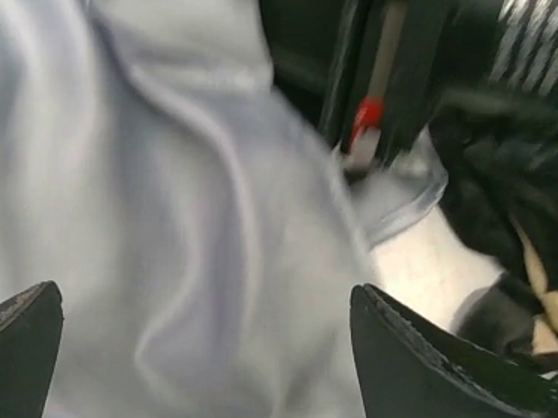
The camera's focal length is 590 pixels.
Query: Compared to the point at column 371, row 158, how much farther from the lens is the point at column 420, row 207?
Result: It's 48 millimetres farther away.
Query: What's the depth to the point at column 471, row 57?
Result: 166 millimetres or so.
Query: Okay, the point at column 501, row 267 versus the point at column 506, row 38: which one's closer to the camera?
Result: Looks like the point at column 506, row 38.
